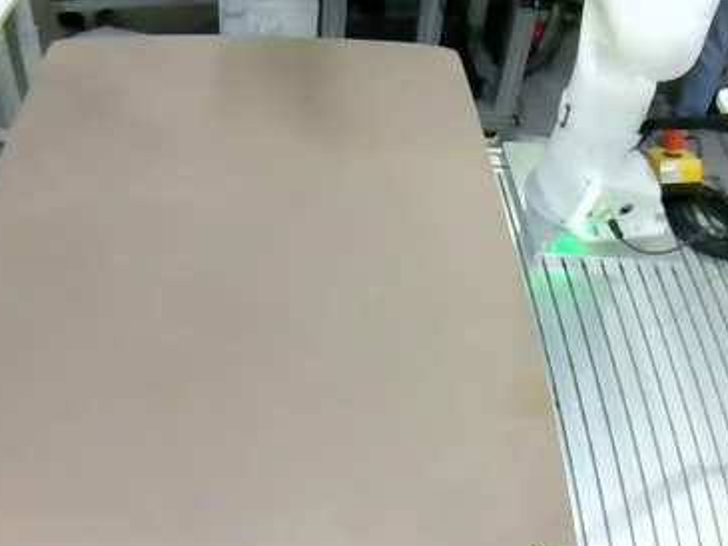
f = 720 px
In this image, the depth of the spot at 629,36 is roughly 771 millimetres.
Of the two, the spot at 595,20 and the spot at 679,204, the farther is the spot at 679,204.
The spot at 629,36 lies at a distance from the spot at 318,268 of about 447 millimetres.
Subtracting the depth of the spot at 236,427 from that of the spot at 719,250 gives 458 millimetres.
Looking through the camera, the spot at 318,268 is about 740 millimetres away.
